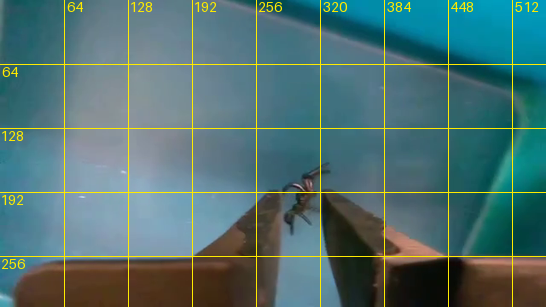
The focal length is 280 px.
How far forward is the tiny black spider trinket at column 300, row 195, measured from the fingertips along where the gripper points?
23 millimeters
